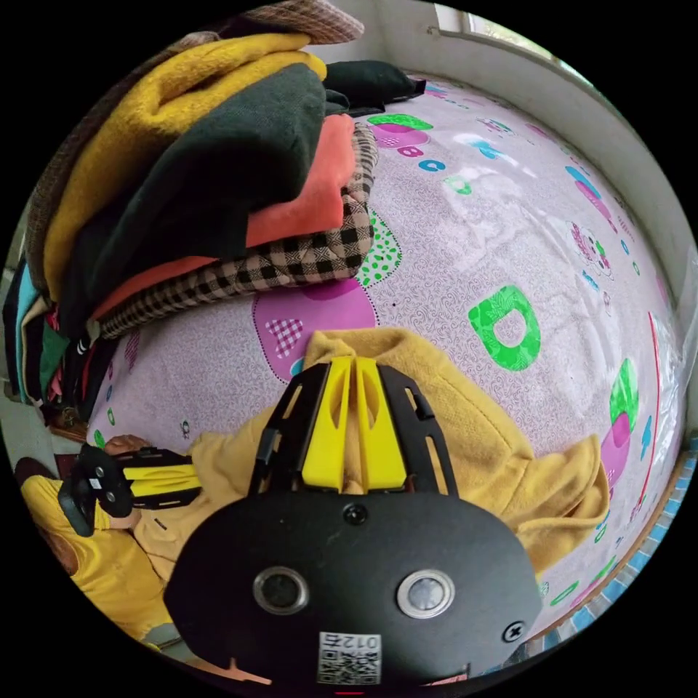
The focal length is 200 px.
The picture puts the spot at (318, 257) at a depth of 176 mm.
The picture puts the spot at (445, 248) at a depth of 220 mm.
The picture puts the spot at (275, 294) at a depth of 245 mm.
